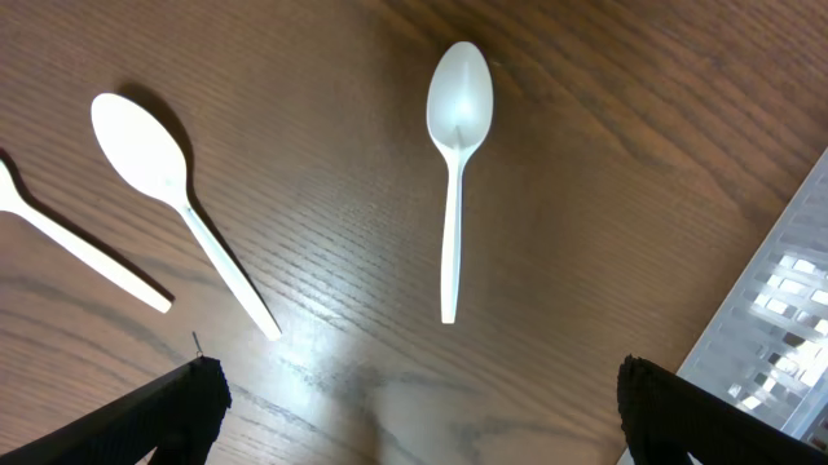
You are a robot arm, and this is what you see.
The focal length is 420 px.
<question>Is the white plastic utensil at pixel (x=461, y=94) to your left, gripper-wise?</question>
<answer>no</answer>
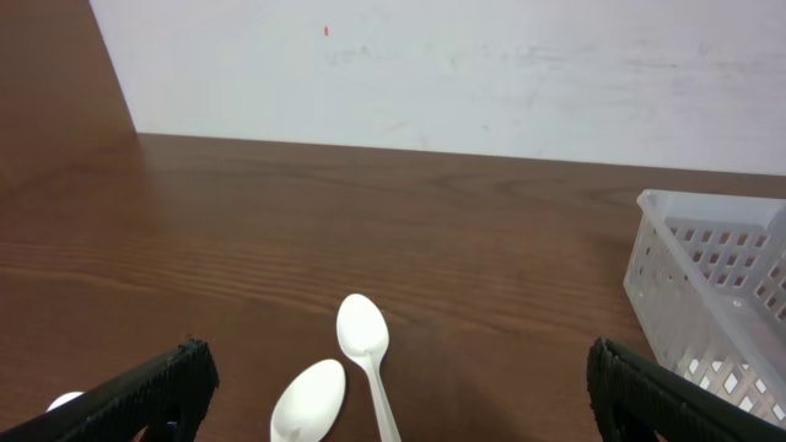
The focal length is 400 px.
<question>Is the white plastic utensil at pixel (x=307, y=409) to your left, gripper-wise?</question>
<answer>yes</answer>
